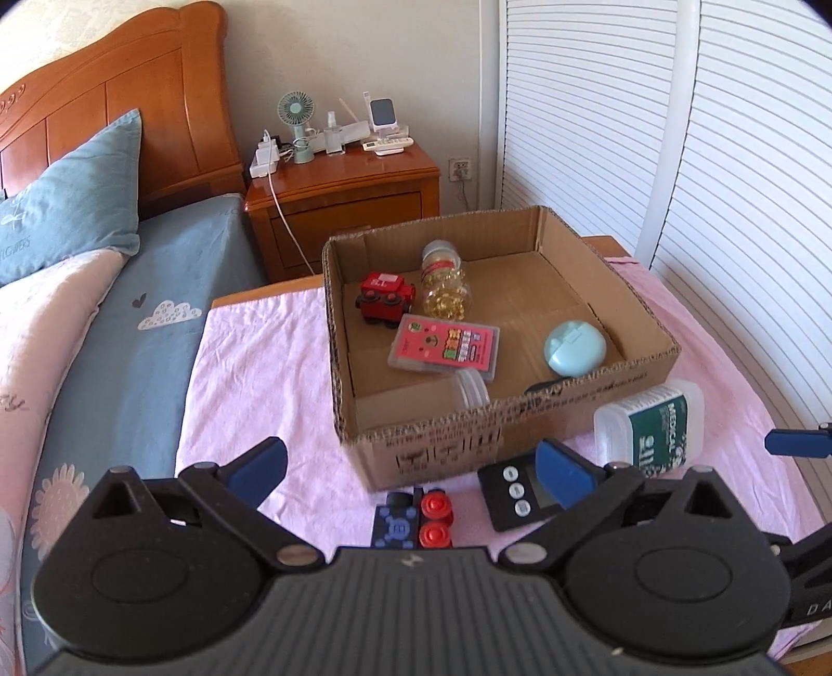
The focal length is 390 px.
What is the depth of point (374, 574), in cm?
5.4
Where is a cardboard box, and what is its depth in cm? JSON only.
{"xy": [533, 275], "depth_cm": 41.7}
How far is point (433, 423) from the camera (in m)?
0.220
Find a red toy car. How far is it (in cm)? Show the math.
Pixel: (385, 299)
Edge pixels: (361, 291), (409, 308)
Span in the image = √((409 − 361)² + (308 − 291)²) = 51 px
True span ≈ 4.9 cm
Distance from the camera = focal length × true span ÷ span in the image = 390 × 4.9 ÷ 51 = 37.5 cm
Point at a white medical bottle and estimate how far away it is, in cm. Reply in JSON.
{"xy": [654, 430], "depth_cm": 22.6}
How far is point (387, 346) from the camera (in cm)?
35.4
